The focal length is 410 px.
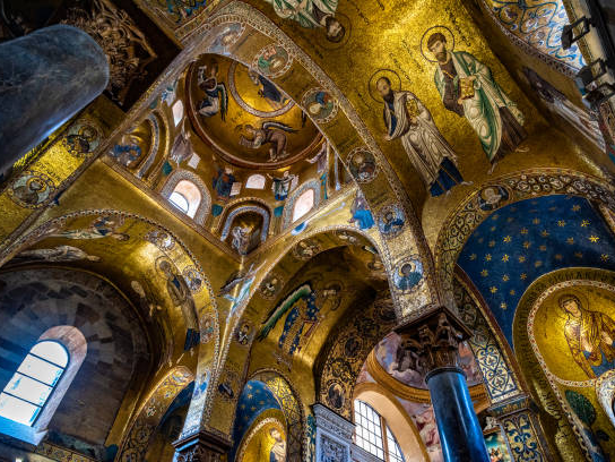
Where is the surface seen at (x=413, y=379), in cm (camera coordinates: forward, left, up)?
(1357, -353, -496)

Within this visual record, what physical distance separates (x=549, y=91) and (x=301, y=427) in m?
7.63

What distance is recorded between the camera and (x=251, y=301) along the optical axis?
8.79 meters

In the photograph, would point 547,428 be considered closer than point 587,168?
No

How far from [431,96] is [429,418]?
10754 mm

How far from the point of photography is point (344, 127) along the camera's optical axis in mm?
7418

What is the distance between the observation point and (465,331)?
5.57 meters

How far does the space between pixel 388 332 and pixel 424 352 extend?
527 centimetres

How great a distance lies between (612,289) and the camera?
7.16m

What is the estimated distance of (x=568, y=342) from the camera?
7.66 m

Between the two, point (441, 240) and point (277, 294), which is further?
point (277, 294)

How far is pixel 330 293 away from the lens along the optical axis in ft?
32.0

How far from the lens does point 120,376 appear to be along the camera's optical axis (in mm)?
10061

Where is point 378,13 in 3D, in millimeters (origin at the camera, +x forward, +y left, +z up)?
(6366, -1106, 3394)

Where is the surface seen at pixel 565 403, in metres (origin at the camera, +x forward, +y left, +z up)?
(7.00, -4.51, -3.01)

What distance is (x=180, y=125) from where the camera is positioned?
410 inches

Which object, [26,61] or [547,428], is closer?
[26,61]

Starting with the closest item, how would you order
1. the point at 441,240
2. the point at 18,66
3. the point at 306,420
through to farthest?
the point at 18,66, the point at 441,240, the point at 306,420

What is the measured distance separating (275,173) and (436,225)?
5.94 metres

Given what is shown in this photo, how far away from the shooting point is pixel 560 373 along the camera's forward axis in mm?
7394

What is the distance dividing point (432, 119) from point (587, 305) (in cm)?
460

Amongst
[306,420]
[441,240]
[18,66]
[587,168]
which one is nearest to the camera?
[18,66]

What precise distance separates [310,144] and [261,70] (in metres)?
4.03
